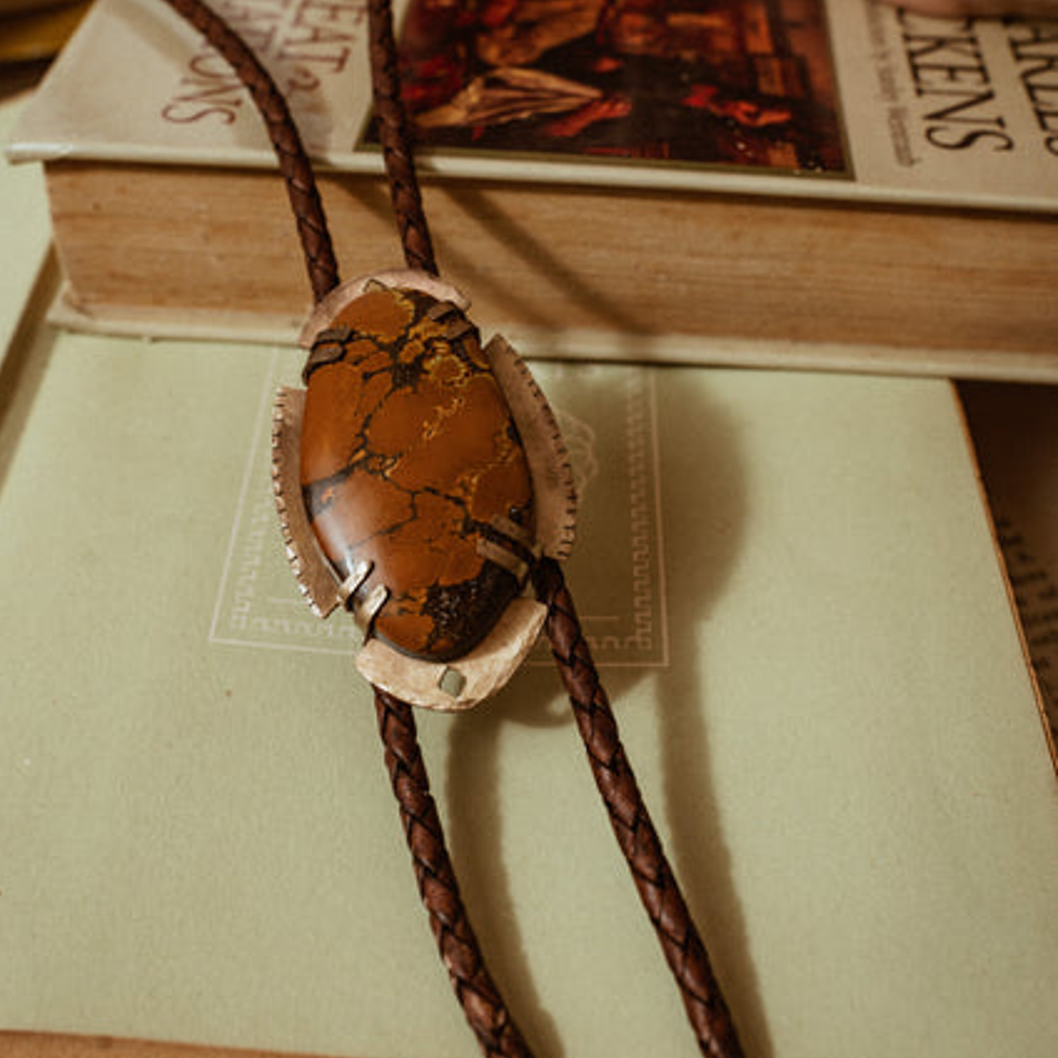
Give me a length estimate for the oval stone pendant at (x=420, y=487).
a: 6.3 cm
b: 10.6 cm
-> a
Can I get the width of the oval stone pendant at (x=420, y=487)?
a: 4.1 cm
b: 2.0 cm
c: 1.0 cm
-> a
What's the depth of the oval stone pendant at (x=420, y=487) in this frame?
a: 13.9 cm
b: 23.5 cm
-> b
